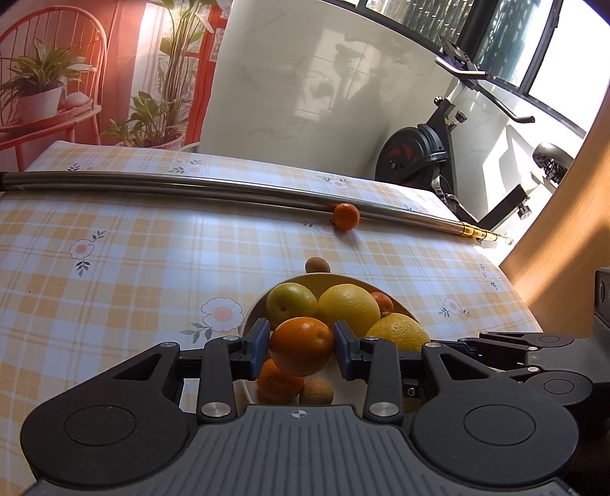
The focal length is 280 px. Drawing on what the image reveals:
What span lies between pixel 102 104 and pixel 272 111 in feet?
2.862

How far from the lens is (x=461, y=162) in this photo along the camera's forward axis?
127.2cm

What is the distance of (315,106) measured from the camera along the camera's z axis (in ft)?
4.448

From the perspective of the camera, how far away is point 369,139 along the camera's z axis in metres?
1.545

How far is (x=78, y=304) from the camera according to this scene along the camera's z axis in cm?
20.5

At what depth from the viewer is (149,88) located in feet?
2.485

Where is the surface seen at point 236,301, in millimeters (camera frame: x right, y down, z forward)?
(-62, 42, 273)

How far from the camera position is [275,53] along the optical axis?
43.42 inches

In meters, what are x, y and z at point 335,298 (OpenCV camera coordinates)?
(0.031, 0.035, 0.247)

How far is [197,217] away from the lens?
0.344 m

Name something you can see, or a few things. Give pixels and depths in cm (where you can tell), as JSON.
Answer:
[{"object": "mandarin", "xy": [278, 381], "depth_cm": 19.2}, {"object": "bowl", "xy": [249, 316]}, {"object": "brown kiwi", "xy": [317, 392], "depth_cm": 20.9}]

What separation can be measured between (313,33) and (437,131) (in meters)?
0.760

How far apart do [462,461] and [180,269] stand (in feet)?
0.944

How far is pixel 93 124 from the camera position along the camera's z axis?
65.8 cm

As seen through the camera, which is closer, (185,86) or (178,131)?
(185,86)

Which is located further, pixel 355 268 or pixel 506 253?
pixel 506 253

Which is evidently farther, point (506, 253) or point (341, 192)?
point (506, 253)

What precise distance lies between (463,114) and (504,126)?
28.6cm
